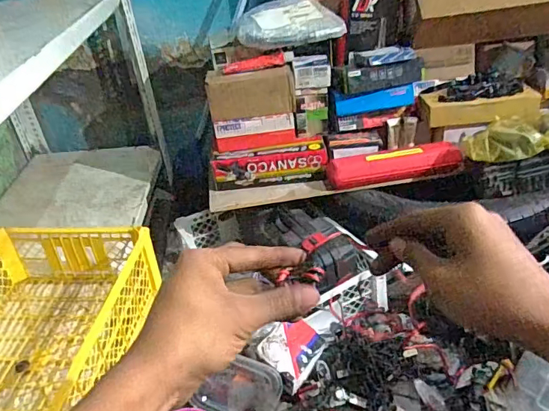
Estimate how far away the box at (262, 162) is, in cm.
108.9
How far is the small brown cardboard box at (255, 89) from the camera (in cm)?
103.8
